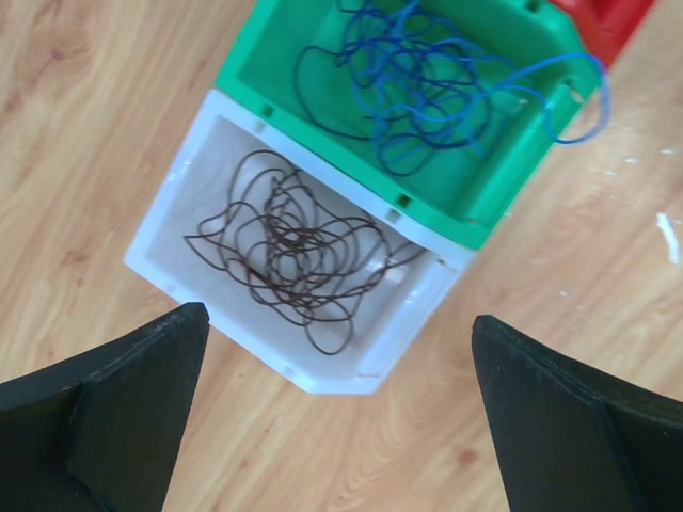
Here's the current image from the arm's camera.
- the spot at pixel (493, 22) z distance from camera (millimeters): 248
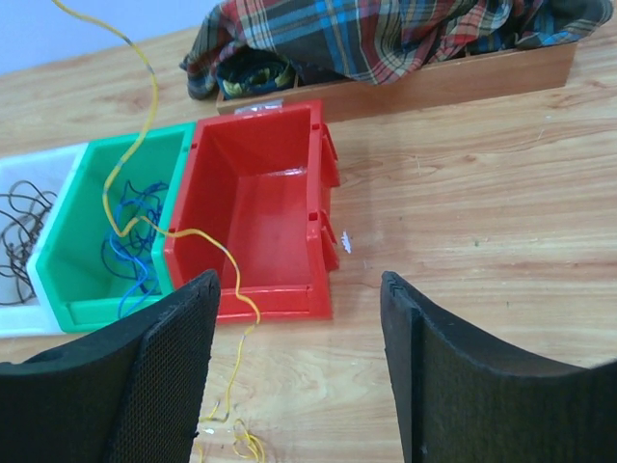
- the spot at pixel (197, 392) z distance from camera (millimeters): 123
